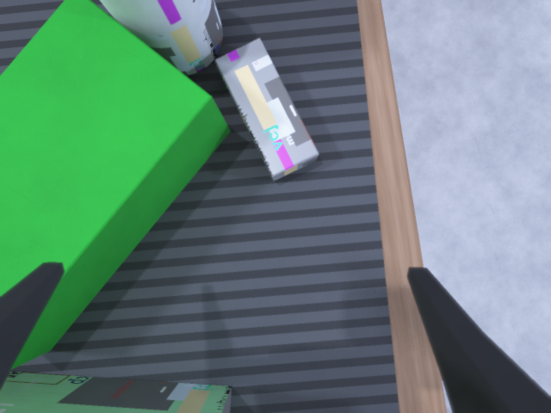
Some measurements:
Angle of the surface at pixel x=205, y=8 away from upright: 0°
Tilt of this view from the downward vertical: 4°
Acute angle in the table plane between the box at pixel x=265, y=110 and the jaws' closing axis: 63°
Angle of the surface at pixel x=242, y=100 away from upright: 90°
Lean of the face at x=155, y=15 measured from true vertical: 0°
